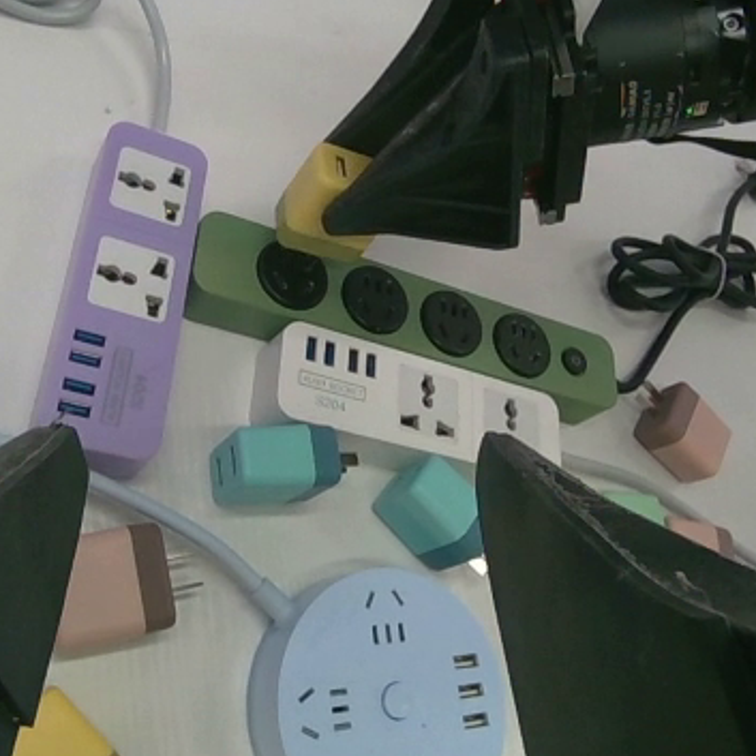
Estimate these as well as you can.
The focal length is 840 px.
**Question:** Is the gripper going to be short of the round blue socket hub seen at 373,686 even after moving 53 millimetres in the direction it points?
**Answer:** No

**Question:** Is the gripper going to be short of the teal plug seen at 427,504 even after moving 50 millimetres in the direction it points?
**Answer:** Yes

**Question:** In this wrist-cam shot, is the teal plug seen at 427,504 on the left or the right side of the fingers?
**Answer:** Right

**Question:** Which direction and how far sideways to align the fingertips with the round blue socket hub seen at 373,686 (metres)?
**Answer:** 0.032 metres right

